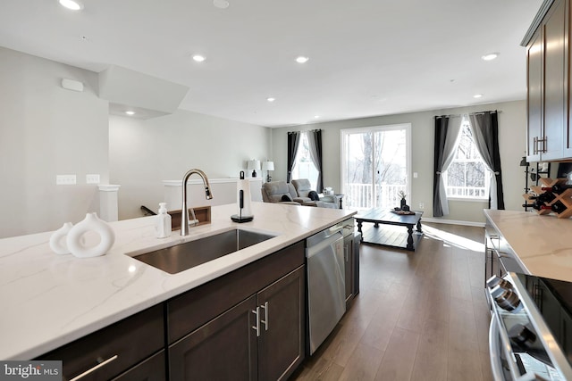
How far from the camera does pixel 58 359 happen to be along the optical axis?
60 centimetres

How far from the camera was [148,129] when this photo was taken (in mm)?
5277

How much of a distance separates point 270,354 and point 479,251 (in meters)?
4.00

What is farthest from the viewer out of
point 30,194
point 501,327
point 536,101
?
point 30,194

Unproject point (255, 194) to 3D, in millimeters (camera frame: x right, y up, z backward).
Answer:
(-837, -121, -6859)

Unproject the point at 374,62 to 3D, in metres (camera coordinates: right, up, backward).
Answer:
(1.17, 1.69, -3.34)

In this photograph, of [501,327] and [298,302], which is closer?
[501,327]

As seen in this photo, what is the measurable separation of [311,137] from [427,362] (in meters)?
6.51

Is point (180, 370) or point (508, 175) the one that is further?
point (508, 175)

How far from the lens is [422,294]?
103 inches

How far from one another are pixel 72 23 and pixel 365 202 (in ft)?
21.3

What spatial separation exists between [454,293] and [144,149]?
5679mm

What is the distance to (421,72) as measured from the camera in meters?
3.68

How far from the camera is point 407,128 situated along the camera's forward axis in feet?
20.6

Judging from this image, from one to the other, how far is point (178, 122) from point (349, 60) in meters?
4.16

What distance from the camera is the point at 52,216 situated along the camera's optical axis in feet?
11.1

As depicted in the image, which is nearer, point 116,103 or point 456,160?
point 116,103

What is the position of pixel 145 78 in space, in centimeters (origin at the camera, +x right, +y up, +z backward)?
(-210, 168, -377)

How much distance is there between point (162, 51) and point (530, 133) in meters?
3.85

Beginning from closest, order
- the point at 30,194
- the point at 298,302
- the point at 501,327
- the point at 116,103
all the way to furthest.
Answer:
the point at 501,327 → the point at 298,302 → the point at 30,194 → the point at 116,103

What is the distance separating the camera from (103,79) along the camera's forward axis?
3619 millimetres

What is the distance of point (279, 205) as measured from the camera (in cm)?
271

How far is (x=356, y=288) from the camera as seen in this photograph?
8.34 feet
